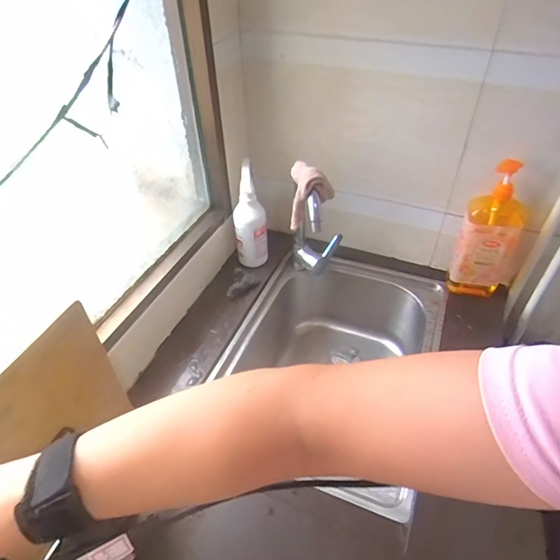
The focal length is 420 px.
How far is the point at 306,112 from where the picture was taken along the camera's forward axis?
854mm

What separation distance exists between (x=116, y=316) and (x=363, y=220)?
1.902 ft

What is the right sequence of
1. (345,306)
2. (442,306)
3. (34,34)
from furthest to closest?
(345,306)
(442,306)
(34,34)

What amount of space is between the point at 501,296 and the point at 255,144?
0.64 m

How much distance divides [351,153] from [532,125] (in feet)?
1.08

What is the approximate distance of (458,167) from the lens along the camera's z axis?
0.85 m

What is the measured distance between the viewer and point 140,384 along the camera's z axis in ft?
2.51

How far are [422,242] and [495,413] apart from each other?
32.53 inches

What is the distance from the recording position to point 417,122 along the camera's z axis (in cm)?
80.6

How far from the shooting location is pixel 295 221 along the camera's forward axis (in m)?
0.77

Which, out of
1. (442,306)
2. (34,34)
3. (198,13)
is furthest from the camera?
(442,306)

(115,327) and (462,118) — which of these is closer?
(115,327)

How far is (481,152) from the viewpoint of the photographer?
816 mm

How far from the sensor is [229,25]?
75.8cm

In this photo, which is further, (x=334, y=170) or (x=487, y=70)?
(x=334, y=170)

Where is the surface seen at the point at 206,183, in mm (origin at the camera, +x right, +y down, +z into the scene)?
(-152, -200, 869)

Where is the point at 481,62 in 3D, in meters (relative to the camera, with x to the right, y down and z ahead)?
(0.357, -0.384, 0.742)

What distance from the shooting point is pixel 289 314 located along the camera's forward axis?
1.07m

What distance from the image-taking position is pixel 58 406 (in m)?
0.44

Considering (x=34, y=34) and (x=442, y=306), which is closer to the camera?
(x=34, y=34)

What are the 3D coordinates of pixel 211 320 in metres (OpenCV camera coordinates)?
(-0.138, 0.083, 0.852)

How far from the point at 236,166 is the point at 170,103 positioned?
0.637 feet

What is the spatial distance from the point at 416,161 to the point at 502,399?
747mm
